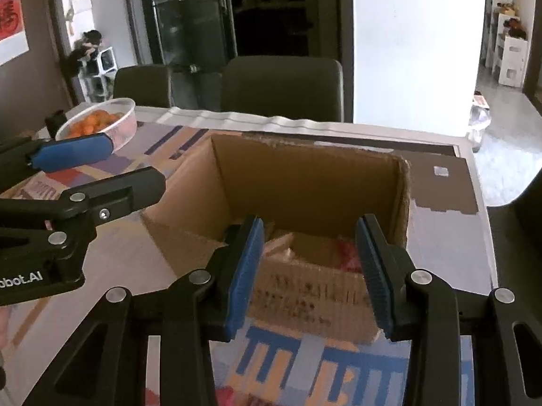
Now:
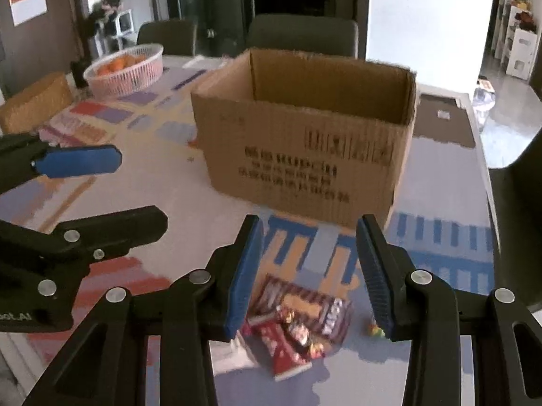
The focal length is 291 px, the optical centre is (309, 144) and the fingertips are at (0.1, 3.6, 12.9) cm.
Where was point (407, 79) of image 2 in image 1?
[399, 171]
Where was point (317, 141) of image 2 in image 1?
[287, 284]
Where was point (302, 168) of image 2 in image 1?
[275, 299]
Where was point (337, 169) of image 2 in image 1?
[314, 304]
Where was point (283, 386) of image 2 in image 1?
out of view
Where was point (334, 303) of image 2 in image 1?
out of view
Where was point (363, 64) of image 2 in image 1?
[344, 151]
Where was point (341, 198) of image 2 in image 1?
[323, 322]
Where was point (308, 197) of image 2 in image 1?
[286, 317]
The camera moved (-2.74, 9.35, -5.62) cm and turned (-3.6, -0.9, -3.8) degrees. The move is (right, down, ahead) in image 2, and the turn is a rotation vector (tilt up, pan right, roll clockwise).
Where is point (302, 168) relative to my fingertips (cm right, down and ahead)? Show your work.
Same point in image 1: (275, 299)
Lens distortion: too large to triangulate
Depth by eye ~ 29.0 cm
Right of the camera = (x - centre x) * depth / focal length = (302 - 309) * 29.0 / 291 = -0.7 cm
Down from the camera = (y - centre y) * depth / focal length = (168 - 144) * 29.0 / 291 = 2.4 cm
Offset = (right, down, depth) - fingertips = (-0.7, 2.4, 29.0) - (0.1, 3.6, 12.9) = (-0.8, -1.2, 16.1) cm
Would the fingertips close on that exact spot? no
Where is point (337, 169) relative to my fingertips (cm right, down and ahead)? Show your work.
Same point in image 1: (314, 304)
Lens distortion: too large to triangulate
Depth by eye ~ 27.5 cm
Right of the camera = (x - centre x) * depth / focal length = (337 - 309) * 27.5 / 291 = 2.6 cm
Down from the camera = (y - centre y) * depth / focal length = (169 - 144) * 27.5 / 291 = 2.4 cm
Offset = (right, down, depth) - fingertips = (2.6, 2.4, 27.5) - (0.1, 3.6, 12.9) = (2.5, -1.2, 14.6) cm
Would the fingertips close on that exact spot? no
